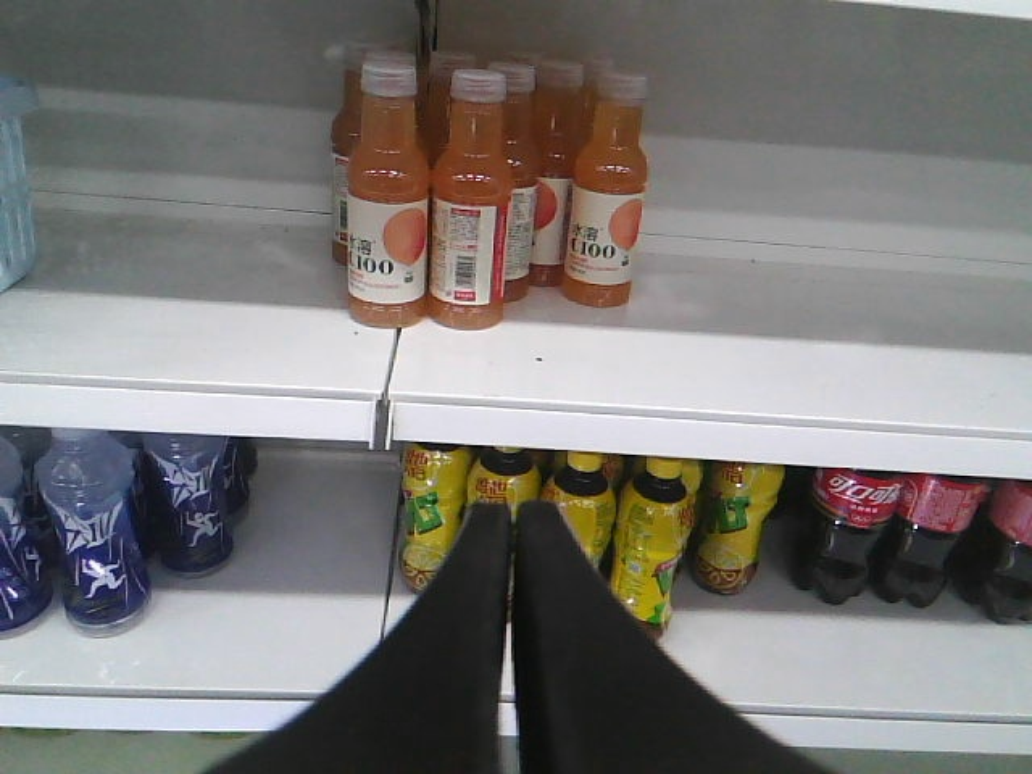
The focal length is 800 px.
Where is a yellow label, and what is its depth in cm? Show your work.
Location: (653, 531)
Edge pixels: (615, 547), (678, 561)
Span in pixels = √((678 - 615)² + (561 - 547)²) = 65 px
True span ≈ 5.6 cm
Depth = focal length × true span / span in pixels = 800 × 5.6 / 65 = 68.9 cm
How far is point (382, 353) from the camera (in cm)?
60.4
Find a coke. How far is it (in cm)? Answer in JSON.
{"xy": [937, 507], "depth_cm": 77.6}
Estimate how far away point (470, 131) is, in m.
0.595
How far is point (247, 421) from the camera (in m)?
0.547
